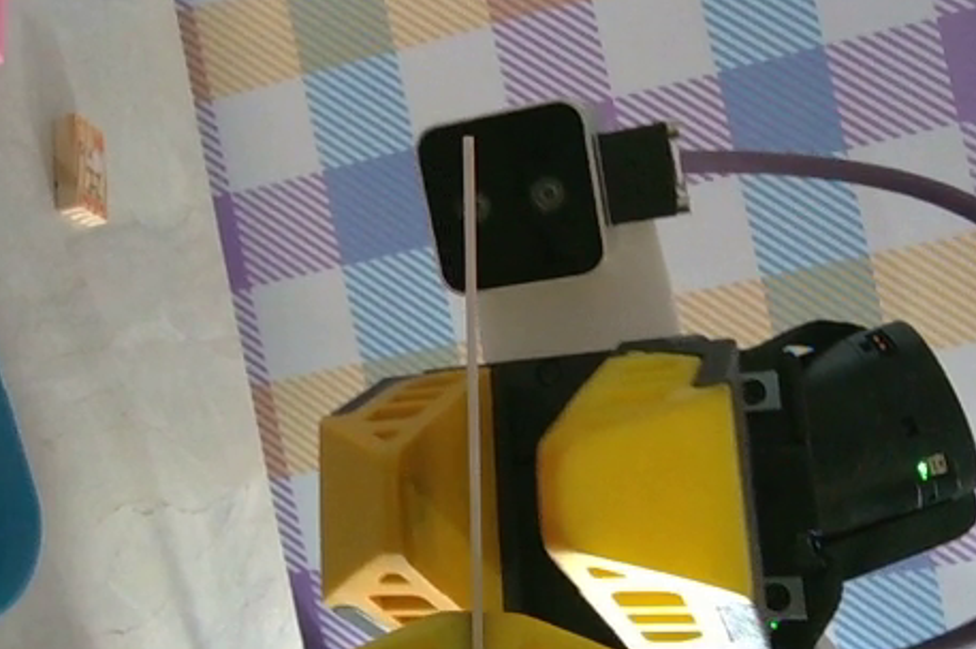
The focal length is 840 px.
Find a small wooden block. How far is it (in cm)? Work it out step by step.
Position in the image: (82, 167)
Opposite edges: (80, 116), (80, 223)
Span in pixels = 223 − 116 = 107 px
True span ≈ 6.6 cm
Depth = focal length × true span ÷ span in pixels = 840 × 6.6 ÷ 107 = 51.8 cm
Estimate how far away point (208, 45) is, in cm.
76.8
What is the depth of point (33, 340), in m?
0.435
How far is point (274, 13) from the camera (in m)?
0.758
